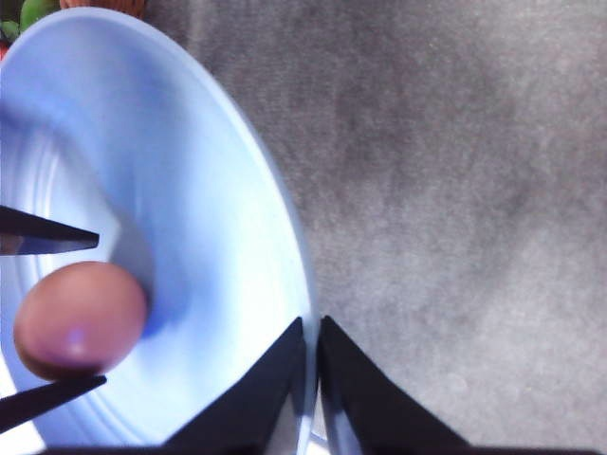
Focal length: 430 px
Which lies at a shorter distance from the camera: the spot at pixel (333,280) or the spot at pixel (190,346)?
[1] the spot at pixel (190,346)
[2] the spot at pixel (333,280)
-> 1
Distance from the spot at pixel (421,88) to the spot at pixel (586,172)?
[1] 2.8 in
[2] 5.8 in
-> 1
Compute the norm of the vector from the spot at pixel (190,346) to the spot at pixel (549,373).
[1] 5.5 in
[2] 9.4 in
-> 1
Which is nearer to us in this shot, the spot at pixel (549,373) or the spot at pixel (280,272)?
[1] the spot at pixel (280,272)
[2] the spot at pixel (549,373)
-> 1
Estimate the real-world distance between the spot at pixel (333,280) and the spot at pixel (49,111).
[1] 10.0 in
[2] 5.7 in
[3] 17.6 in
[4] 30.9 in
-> 2
